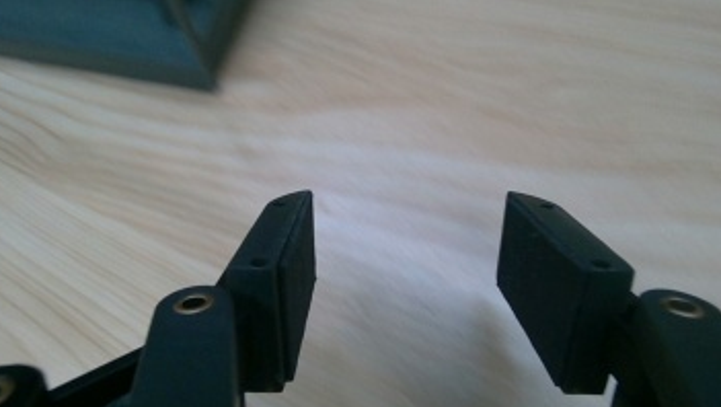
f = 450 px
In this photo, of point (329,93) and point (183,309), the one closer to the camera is point (183,309).
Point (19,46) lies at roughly 190 millimeters from the camera.
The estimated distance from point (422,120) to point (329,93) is 37 millimeters.
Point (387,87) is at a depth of 166 millimeters.
